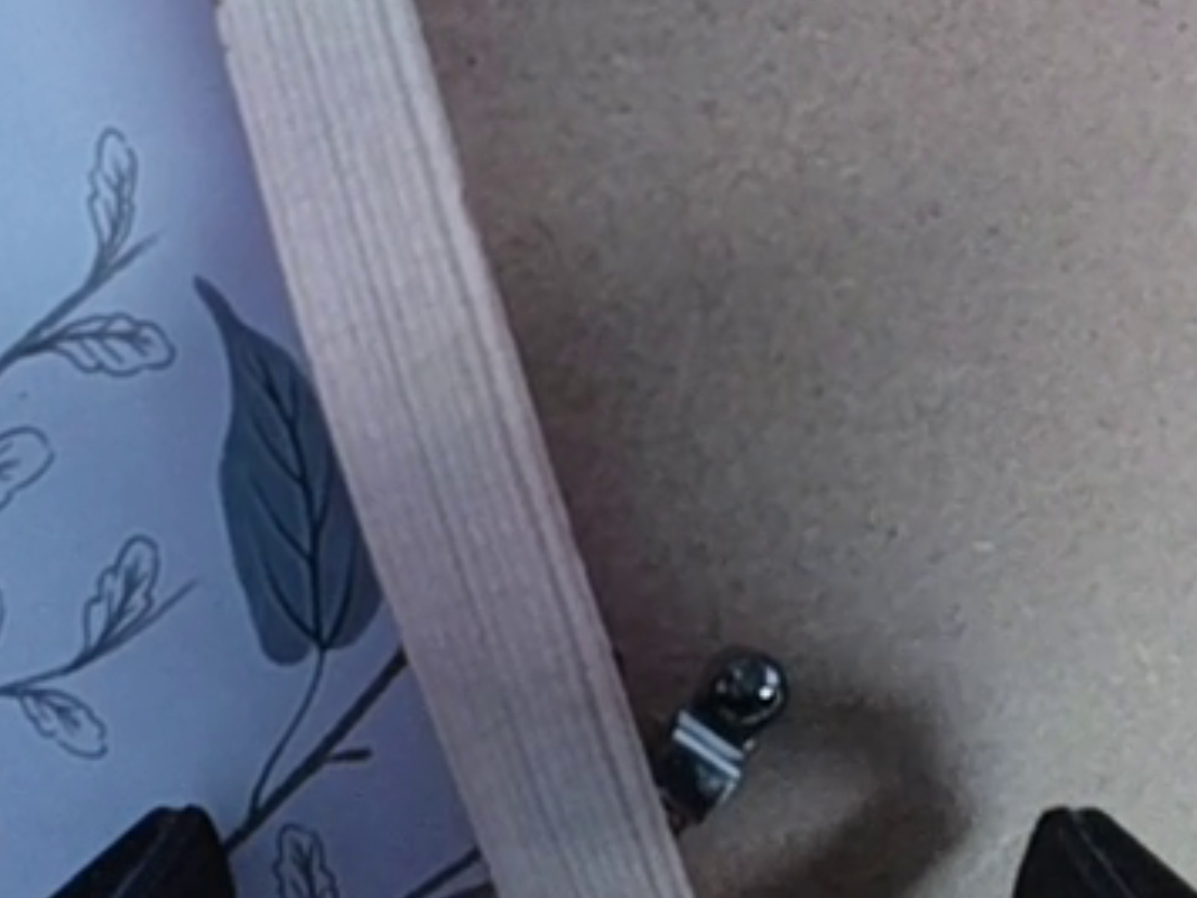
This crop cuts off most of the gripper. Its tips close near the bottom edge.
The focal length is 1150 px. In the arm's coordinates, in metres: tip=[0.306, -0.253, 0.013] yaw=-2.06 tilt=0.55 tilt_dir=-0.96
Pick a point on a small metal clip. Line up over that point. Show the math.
Small metal clip: at (704, 755)
Where the gripper would land: (626, 880)
Gap right in the picture ≈ 0.008 m
Gap up in the picture ≈ 0.010 m
Picture right, in the arm's axes = (cos(yaw), sin(yaw)) = (cos(-2.06), sin(-2.06)) = (-0.470, -0.883)
Picture up, in the arm's axes = (-sin(yaw), cos(yaw)) = (0.883, -0.470)
Move = gap right × picture right + gap up × picture up = 0.008 × (-0.470, -0.883) + 0.010 × (0.883, -0.470) = (0.005, -0.012) m
New position = tip + move = (0.306, -0.253) + (0.005, -0.012) = (0.311, -0.265) m
Distance to move = √(0.005² + (-0.012)²) = 0.013 m
Lined up to begin with (within 0.02 m)? 0.013 < 0.02, so yes
